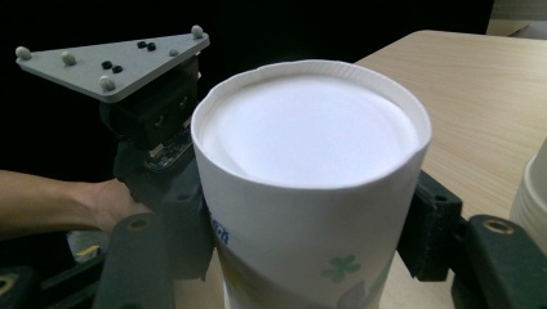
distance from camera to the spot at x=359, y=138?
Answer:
6.6 cm
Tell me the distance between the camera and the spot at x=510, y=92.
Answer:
34.3 cm
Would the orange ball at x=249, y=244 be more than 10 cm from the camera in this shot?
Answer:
I can't tell, because I don't see any orange ball.
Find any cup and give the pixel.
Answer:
x=310, y=193
